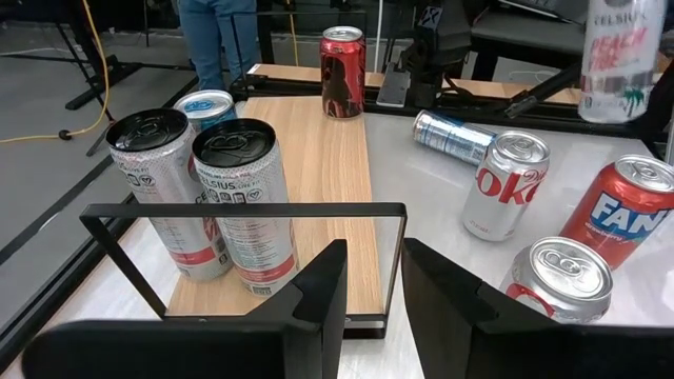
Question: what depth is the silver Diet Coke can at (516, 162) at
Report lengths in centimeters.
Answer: It's 33.3cm away.

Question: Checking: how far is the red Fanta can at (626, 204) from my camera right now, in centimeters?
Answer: Estimated at 31.2cm.

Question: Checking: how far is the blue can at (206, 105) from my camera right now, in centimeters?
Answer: 30.4cm, roughly.

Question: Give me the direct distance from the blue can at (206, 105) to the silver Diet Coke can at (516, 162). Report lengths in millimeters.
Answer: Roughly 298mm.

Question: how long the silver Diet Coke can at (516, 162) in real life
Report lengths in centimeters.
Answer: I'd put the silver Diet Coke can at (516, 162) at 12.7cm.

